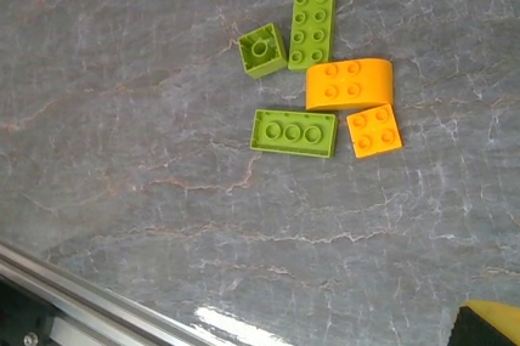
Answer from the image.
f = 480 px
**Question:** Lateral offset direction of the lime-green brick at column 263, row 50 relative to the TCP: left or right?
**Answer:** right

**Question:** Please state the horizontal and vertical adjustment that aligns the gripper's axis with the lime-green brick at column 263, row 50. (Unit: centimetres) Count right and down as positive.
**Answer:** (+4.0, +2.9)

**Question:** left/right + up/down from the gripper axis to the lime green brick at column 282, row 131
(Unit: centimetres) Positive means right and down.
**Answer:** (+5.3, +8.1)

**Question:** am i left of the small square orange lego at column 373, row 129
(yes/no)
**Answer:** Yes

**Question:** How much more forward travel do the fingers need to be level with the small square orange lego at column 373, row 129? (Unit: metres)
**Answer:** 0.235

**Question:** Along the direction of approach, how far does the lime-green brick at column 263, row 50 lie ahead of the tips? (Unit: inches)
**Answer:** 12.2

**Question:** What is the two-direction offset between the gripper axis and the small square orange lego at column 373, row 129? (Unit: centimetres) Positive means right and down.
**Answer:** (+11.2, +6.4)

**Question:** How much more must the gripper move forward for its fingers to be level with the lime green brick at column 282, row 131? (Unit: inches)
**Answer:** 10.5

